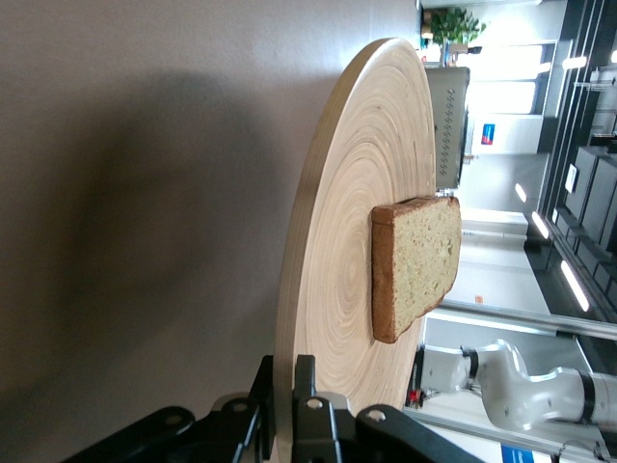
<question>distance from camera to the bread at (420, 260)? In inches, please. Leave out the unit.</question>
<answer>11.4</answer>
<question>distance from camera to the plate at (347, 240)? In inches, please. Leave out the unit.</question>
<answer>9.3</answer>
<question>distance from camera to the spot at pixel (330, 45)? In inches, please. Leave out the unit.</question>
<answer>18.3</answer>
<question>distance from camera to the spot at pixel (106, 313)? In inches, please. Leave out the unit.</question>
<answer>7.1</answer>
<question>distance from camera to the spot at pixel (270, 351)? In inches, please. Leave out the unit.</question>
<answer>14.6</answer>
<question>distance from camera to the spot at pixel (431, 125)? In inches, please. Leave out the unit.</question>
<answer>12.0</answer>
